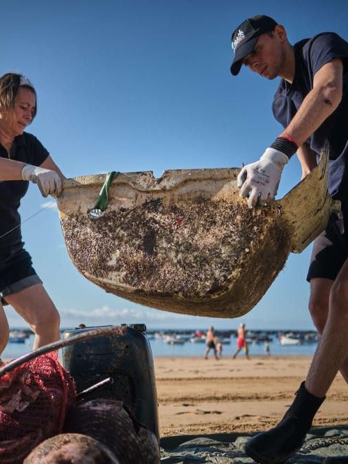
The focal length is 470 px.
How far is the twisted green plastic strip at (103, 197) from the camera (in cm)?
217.4
